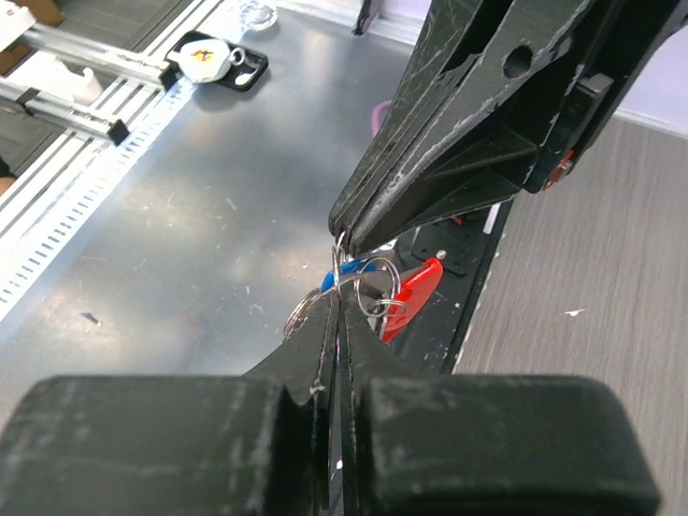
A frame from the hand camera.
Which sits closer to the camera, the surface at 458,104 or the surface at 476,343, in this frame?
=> The surface at 458,104
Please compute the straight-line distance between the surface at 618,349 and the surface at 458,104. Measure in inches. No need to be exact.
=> Roughly 17 inches
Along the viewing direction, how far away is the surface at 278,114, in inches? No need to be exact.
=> Roughly 23 inches
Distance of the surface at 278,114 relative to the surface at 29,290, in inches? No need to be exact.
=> Roughly 15 inches
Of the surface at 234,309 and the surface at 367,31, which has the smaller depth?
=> The surface at 234,309
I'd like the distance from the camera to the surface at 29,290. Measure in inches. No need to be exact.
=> Roughly 19 inches
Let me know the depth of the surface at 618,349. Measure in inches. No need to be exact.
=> Roughly 17 inches
